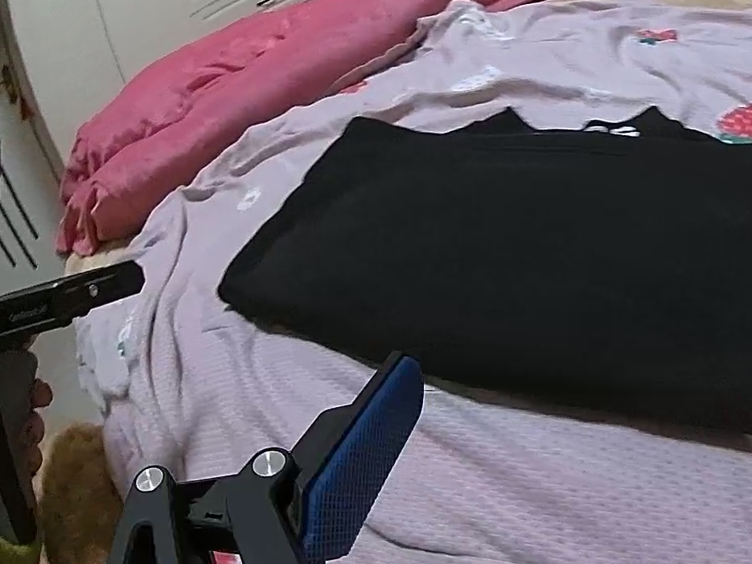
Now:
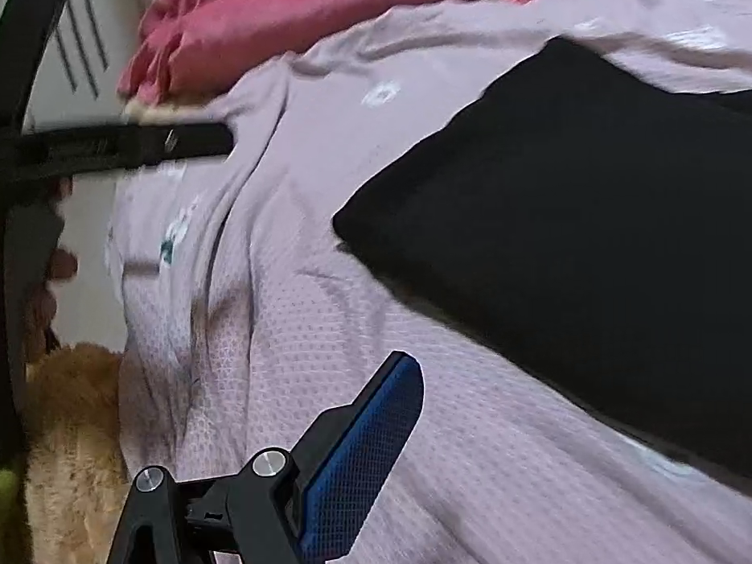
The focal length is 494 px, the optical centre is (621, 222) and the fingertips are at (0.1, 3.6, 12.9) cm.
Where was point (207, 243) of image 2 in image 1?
[144, 336]
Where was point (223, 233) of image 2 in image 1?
[154, 326]
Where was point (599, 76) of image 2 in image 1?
[382, 139]
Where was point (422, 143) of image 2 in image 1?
[264, 226]
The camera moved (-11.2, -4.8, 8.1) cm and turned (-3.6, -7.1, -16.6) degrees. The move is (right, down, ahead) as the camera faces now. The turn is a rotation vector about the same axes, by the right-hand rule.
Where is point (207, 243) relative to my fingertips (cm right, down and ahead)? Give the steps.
Match in image 1: (144, 336)
Lens distortion: too large to triangulate
Depth ≈ 20.1 cm
Right of the camera ≈ -22.9 cm
Down from the camera ≈ 1.1 cm
From the fingertips = (right, down, depth) - fingertips = (-22.9, 1.1, 20.1) - (0.1, 3.6, 12.9) = (-23.0, -2.5, 7.2) cm
Is that point where the fingertips would close? no
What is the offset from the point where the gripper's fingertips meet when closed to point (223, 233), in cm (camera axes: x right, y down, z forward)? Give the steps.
Match in image 1: (154, 326)
Lens distortion: too large to triangulate
Depth ≈ 21.4 cm
Right of the camera ≈ -22.8 cm
Down from the camera ≈ 0.6 cm
From the fingertips = (right, down, depth) - fingertips = (-22.8, 0.6, 21.4) - (0.1, 3.6, 12.9) = (-22.9, -3.0, 8.5) cm
Is that point where the fingertips would close? no
